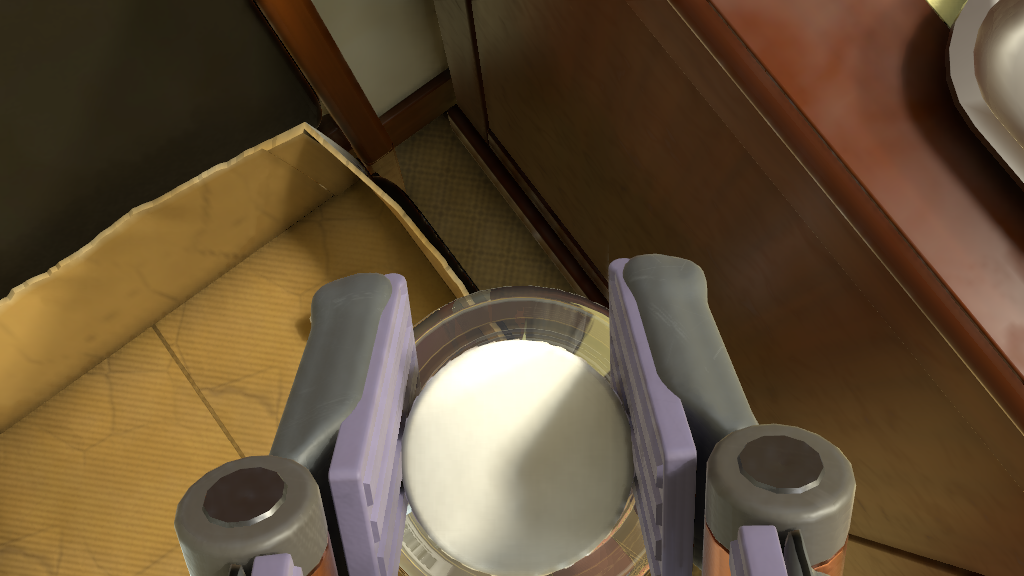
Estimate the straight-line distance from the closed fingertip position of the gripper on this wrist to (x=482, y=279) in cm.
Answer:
115.4

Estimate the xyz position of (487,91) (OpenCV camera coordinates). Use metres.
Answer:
(-0.026, -0.211, 1.043)

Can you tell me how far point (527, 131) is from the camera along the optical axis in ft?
3.257

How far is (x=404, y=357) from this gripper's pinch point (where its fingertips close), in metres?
0.016

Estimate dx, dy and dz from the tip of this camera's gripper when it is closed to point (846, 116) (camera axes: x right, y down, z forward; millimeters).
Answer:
(131, -82, 247)

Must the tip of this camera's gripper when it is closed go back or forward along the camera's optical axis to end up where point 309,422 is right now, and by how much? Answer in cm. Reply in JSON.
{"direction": "back", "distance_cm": 2.3}

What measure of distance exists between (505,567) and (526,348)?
28 millimetres

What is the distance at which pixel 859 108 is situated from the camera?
383 millimetres

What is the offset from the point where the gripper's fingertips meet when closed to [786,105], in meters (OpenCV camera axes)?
(0.109, -0.087, 0.252)

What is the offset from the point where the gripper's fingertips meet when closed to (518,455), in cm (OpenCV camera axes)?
(0.1, 0.8, -0.8)

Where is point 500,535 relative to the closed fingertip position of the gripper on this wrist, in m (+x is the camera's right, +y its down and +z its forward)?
(-0.002, 0.018, -0.009)

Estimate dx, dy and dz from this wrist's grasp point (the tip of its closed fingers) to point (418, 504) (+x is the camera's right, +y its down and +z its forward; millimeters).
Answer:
(-12, 14, -8)

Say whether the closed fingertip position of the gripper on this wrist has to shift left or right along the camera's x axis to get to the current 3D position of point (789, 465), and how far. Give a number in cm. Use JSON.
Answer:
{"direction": "right", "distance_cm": 2.8}

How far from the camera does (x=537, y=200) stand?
1187mm

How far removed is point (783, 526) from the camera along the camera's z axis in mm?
95

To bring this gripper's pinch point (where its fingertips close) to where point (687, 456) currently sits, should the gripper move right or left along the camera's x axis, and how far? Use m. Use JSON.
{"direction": "right", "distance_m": 0.019}

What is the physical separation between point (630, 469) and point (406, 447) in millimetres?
30

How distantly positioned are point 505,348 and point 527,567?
29mm

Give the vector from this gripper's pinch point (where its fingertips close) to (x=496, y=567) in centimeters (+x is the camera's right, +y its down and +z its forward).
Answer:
(-0.2, 2.2, -1.0)

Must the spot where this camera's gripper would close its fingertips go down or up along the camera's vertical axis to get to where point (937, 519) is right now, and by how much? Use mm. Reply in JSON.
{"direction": "down", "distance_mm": 136}
